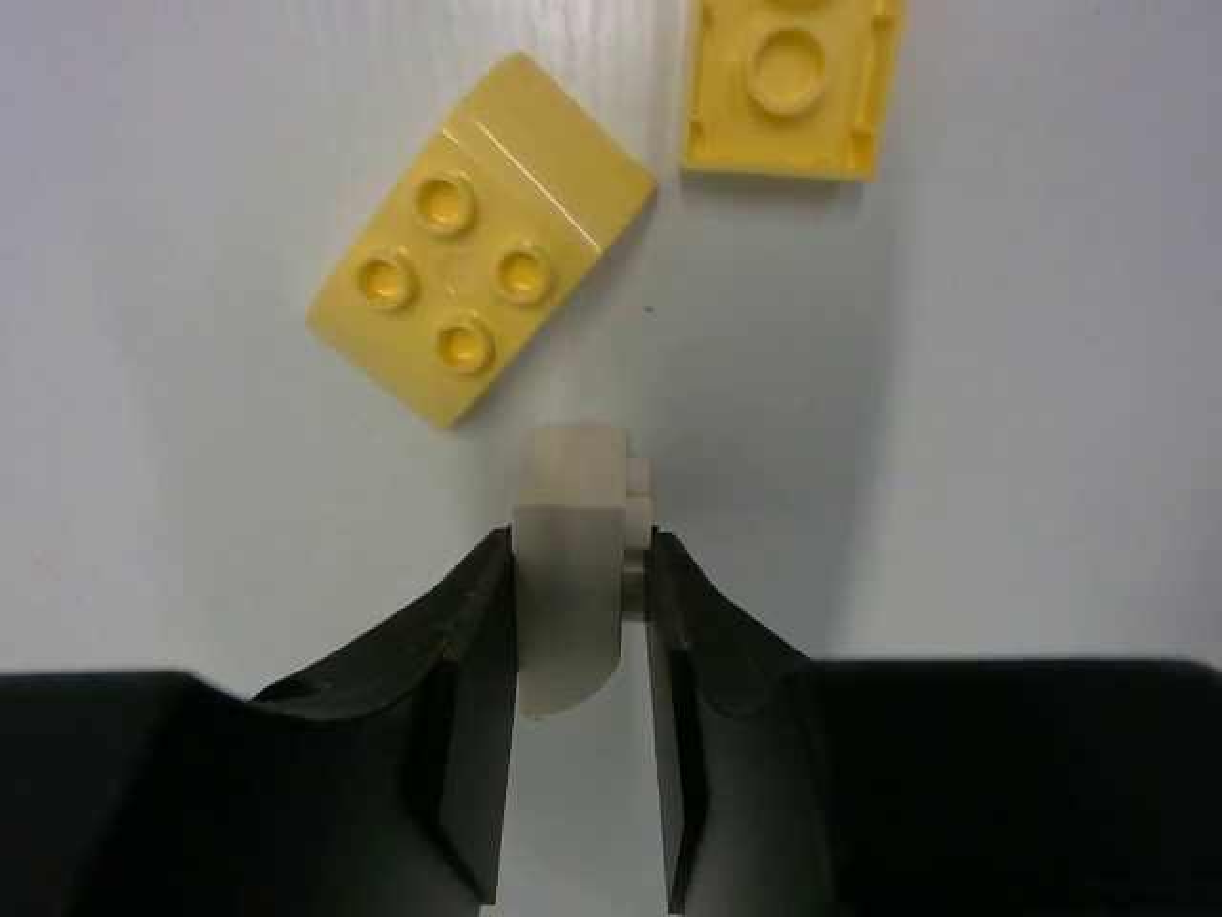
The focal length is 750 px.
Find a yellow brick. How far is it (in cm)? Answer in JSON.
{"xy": [520, 191], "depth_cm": 11.5}
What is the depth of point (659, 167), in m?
0.131
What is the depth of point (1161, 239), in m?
0.133
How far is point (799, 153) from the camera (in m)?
0.120
